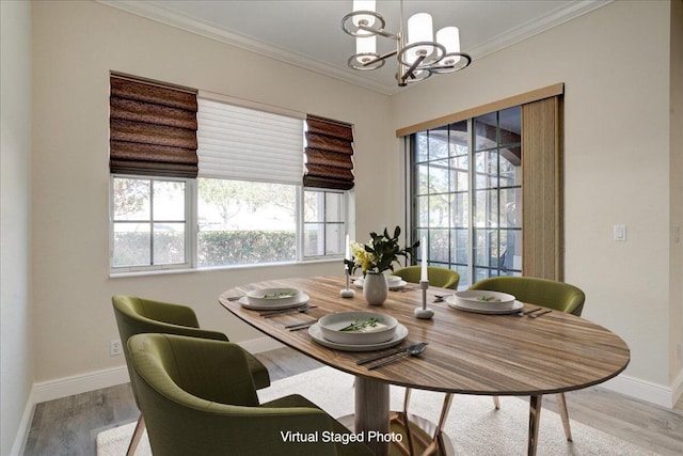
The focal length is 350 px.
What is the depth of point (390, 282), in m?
2.031
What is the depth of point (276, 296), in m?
1.614
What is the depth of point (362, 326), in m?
1.146
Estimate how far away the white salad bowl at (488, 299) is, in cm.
154.0
